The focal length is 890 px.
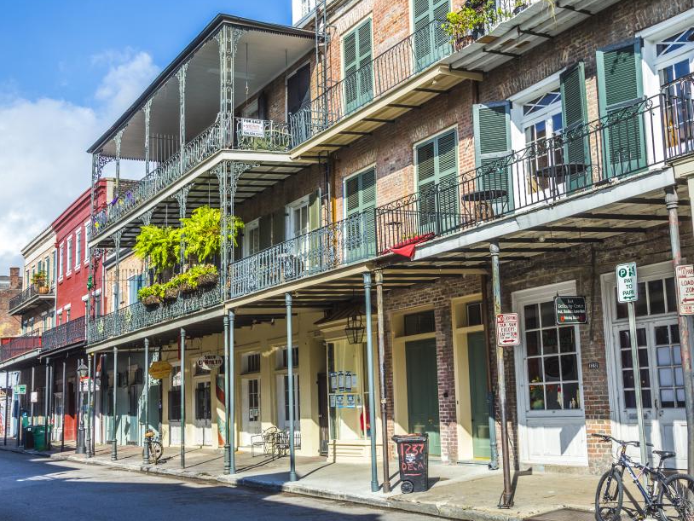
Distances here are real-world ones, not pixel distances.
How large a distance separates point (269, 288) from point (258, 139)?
14.9 ft

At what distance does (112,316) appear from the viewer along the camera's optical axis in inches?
1096

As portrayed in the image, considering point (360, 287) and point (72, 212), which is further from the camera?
point (72, 212)

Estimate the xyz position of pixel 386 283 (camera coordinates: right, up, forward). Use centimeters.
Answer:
(73, -42, 1643)

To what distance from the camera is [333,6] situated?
20.1 metres

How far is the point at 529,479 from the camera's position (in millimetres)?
13387

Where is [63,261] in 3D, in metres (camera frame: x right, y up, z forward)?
(-13.79, -0.04, 42.82)

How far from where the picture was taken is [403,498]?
12639 millimetres

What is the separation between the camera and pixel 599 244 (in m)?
13.1

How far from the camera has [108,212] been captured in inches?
1134

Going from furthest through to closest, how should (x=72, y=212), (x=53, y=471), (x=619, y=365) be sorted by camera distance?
(x=72, y=212)
(x=53, y=471)
(x=619, y=365)

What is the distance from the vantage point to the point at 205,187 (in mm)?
22672

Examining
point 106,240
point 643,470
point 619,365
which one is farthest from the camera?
point 106,240

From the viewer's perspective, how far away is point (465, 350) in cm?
1609

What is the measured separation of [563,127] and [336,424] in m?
8.88

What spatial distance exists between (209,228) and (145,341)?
14.9 ft

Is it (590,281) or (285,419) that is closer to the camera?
(590,281)

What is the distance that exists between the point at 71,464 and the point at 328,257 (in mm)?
11712

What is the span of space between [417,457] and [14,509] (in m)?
6.20

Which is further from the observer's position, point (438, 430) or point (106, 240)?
point (106, 240)

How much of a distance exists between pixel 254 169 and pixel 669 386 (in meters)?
11.6

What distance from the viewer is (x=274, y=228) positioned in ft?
73.5

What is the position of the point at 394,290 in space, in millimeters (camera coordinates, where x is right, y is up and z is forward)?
(946, -595, 17802)
